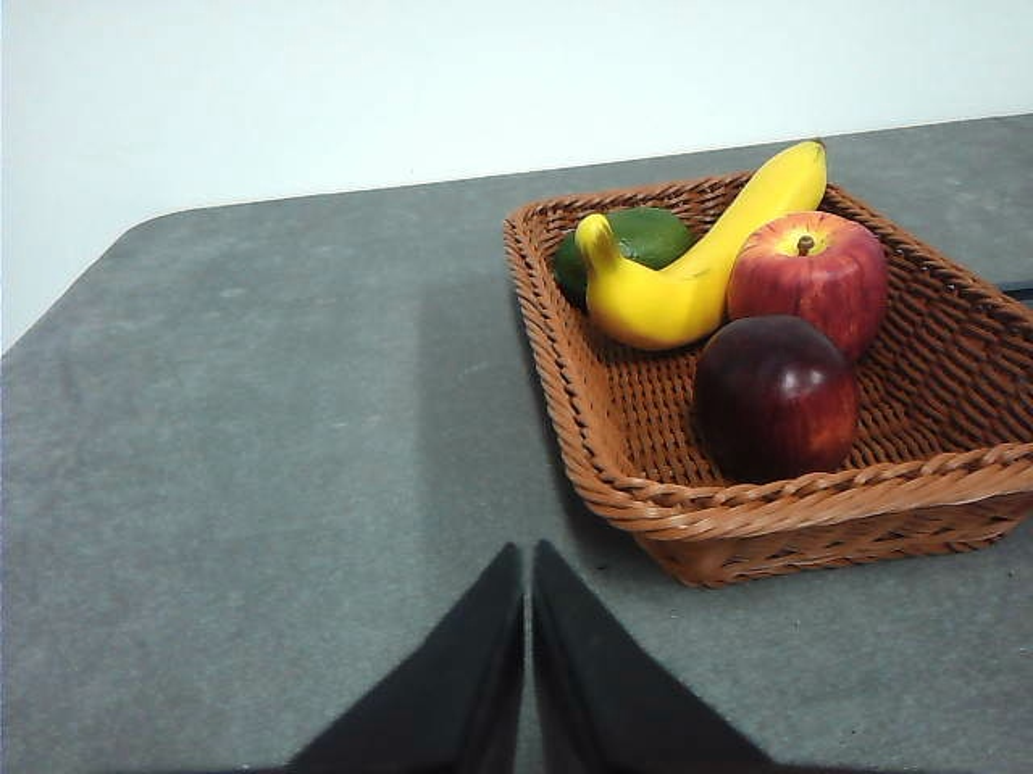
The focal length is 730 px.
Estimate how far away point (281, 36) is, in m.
0.614
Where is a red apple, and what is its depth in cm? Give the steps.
Pixel: (806, 278)
Edge pixels: (741, 252), (887, 304)
Size in the image = √((887 − 741)² + (304 − 252)²) = 155 px
True size ≈ 6.7 cm
Depth = focal length × true size ÷ size in the image = 730 × 6.7 ÷ 155 = 31.6 cm
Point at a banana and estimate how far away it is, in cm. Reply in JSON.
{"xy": [696, 257], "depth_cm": 37.9}
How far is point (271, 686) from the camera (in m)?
0.243
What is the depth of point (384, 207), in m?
0.649
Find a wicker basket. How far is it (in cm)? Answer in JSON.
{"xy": [757, 510], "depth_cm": 21.0}
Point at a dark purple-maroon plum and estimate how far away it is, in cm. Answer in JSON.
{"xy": [775, 399], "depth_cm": 26.2}
